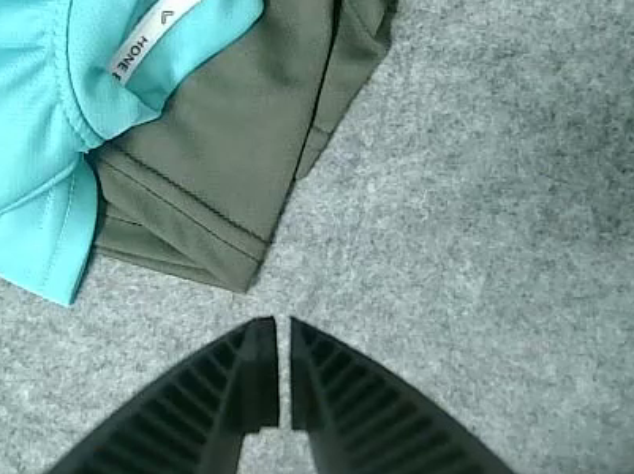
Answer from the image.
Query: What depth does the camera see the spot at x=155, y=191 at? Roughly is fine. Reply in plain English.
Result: Along the camera's viewing axis, the spot at x=155, y=191 is 25 centimeters out.
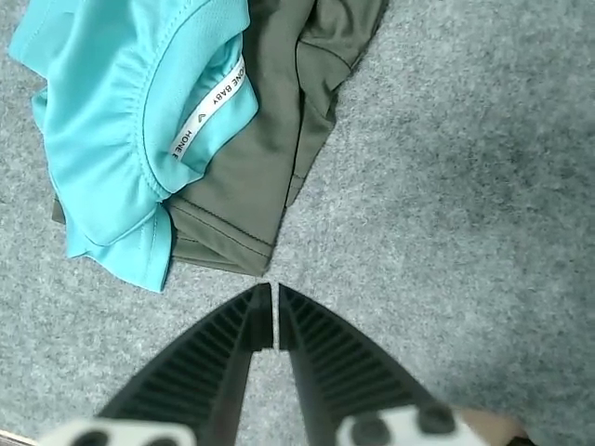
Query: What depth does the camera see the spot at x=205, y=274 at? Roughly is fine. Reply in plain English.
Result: Along the camera's viewing axis, the spot at x=205, y=274 is 25 centimeters out.
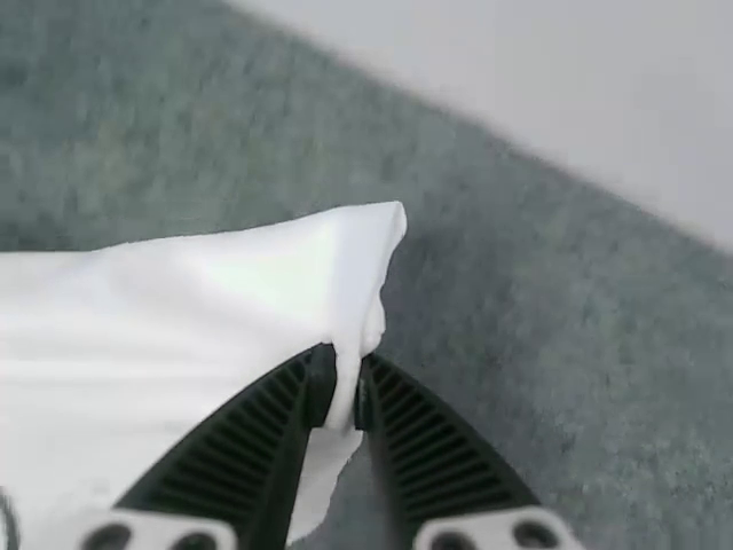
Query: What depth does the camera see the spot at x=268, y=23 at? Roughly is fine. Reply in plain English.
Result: Along the camera's viewing axis, the spot at x=268, y=23 is 25 centimeters out.
